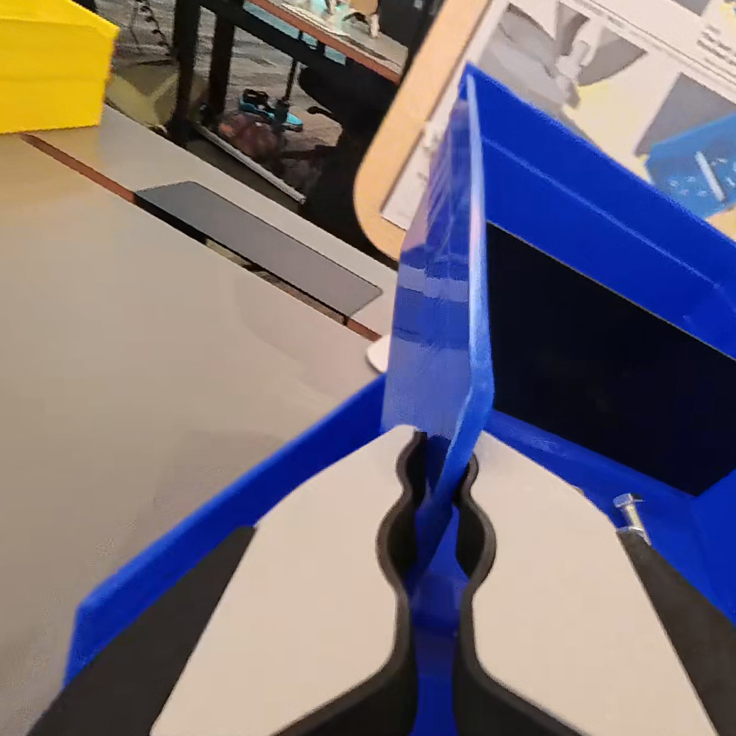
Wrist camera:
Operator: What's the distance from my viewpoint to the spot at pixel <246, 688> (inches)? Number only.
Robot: 2.6
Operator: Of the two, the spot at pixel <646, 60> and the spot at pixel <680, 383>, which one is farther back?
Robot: spot at pixel <646, 60>
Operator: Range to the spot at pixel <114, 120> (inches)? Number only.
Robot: 31.4
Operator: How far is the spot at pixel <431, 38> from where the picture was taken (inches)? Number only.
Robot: 18.7
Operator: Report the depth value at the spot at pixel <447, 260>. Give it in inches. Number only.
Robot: 7.1
